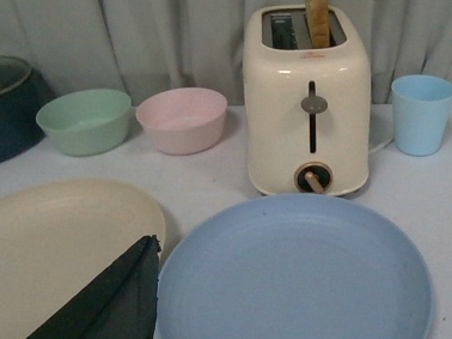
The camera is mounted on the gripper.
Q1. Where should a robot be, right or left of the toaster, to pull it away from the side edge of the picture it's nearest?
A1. left

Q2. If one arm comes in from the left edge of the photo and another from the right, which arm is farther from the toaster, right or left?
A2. left

